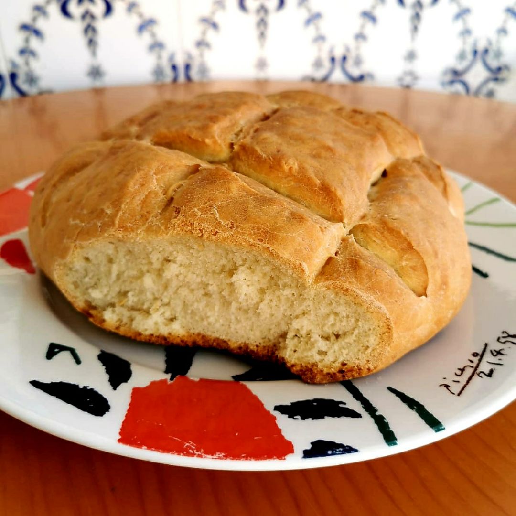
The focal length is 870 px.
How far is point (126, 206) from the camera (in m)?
0.388
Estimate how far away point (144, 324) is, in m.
0.403
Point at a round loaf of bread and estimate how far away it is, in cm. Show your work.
Location: (258, 231)
Opposite edges: (32, 209), (468, 255)
Size in the image = √((468 − 32)² + (255 − 209)²) = 438 px
Physical size ≈ 20.0 cm
Distance from the camera = focal length × physical size ÷ size in the image = 870 × 20.0 ÷ 438 = 39.7 cm
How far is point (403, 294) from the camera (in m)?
0.369
